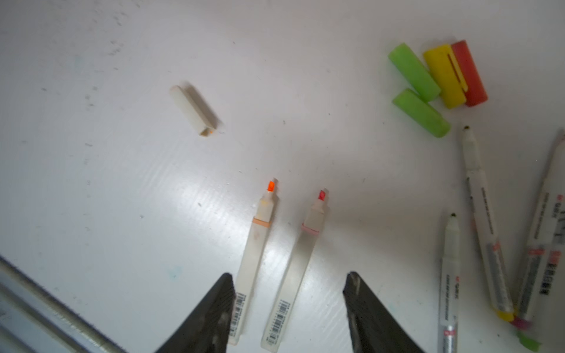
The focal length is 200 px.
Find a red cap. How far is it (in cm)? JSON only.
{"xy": [469, 73], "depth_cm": 13.1}
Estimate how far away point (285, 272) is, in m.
0.155
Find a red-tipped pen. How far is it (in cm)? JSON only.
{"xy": [301, 262], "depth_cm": 15.4}
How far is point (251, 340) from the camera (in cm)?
15.9
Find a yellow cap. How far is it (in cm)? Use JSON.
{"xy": [445, 76], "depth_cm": 13.4}
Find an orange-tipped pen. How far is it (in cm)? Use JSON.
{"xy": [255, 259], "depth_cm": 14.9}
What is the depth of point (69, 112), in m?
0.160
